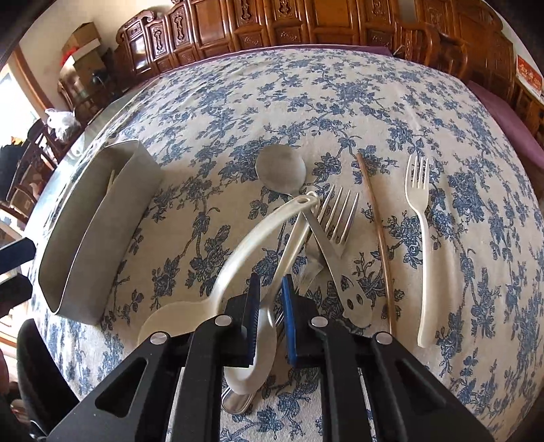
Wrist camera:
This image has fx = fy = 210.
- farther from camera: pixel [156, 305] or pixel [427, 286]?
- pixel [156, 305]
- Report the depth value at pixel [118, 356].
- 12.7 centimeters
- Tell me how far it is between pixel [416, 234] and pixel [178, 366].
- 17.2 centimeters
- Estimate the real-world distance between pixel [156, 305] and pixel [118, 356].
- 7.5 centimeters
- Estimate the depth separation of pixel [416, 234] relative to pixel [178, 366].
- 7.1 centimeters
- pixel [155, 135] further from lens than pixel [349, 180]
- yep
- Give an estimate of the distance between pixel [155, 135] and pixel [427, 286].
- 39.6 centimeters
